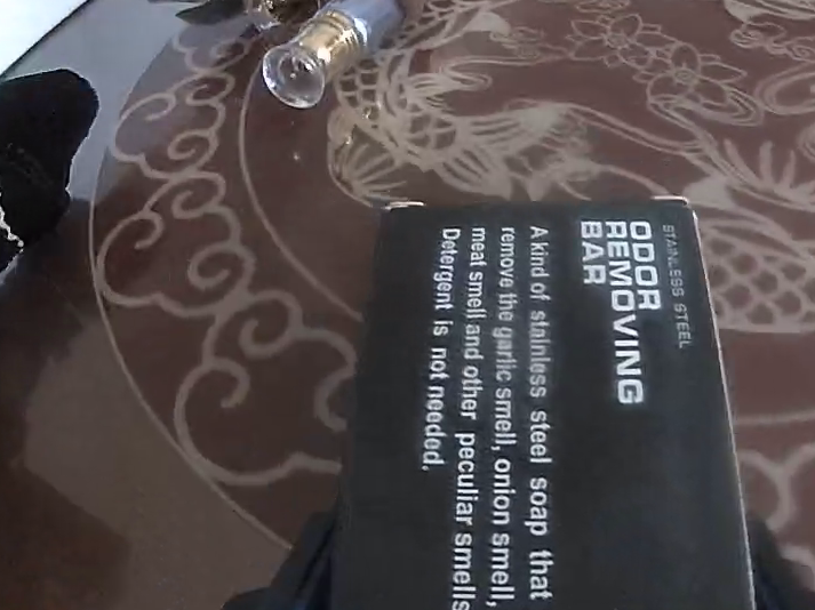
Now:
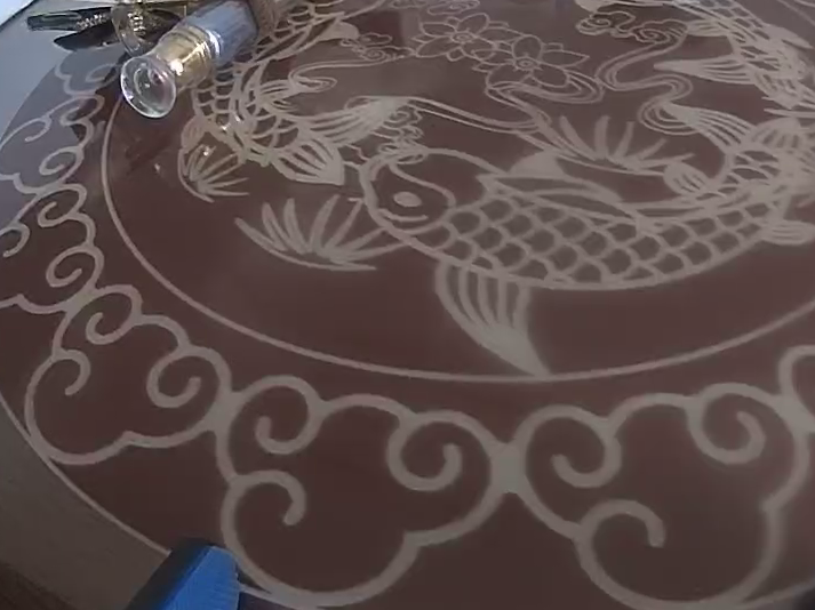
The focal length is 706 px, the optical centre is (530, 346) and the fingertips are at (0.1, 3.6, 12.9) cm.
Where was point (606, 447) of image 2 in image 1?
[781, 494]
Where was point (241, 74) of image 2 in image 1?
[386, 63]
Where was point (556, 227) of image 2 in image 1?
[729, 263]
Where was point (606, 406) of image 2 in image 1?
[781, 453]
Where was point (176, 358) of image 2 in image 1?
[346, 376]
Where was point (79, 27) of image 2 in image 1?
[203, 0]
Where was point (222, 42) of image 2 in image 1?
[369, 31]
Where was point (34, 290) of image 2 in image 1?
[176, 289]
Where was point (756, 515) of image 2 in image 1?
out of view
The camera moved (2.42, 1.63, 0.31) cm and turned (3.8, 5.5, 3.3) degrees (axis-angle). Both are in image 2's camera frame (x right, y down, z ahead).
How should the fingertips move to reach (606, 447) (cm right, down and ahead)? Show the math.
Match in image 1: (781, 494)
Lens distortion: too large to triangulate
Depth by eye ≈ 12.8 cm
Right of the camera = (x - centre x) * depth / focal length = (606 - 530) * 12.8 / 706 = 1.4 cm
Down from the camera = (y - centre y) * depth / focal length = (447 - 346) * 12.8 / 706 = 1.8 cm
Offset = (right, down, depth) - fingertips = (1.4, 1.8, 12.8) - (0.1, 3.6, 12.9) = (1.3, -1.8, -0.1) cm
Between the fingers? maybe
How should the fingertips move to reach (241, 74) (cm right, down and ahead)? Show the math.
Match in image 1: (386, 63)
Lens distortion: too large to triangulate
Depth by eye ≈ 20.4 cm
Right of the camera ≈ -9.4 cm
Down from the camera ≈ -8.9 cm
Offset = (right, down, depth) - fingertips = (-9.4, -8.9, 20.4) - (0.1, 3.6, 12.9) = (-9.5, -12.5, 7.5) cm
Between the fingers? no
